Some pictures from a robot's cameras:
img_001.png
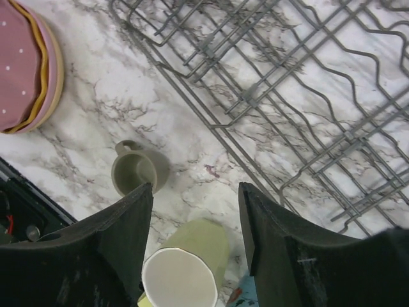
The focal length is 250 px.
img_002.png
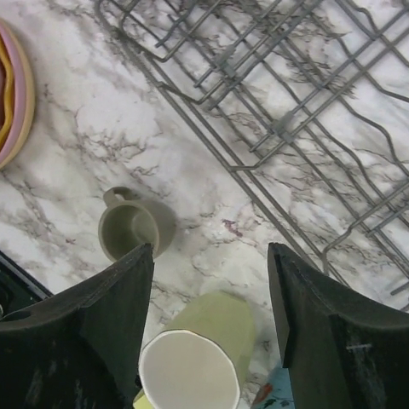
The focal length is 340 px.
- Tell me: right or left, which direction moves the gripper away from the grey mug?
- right
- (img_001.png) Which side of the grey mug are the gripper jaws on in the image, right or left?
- right
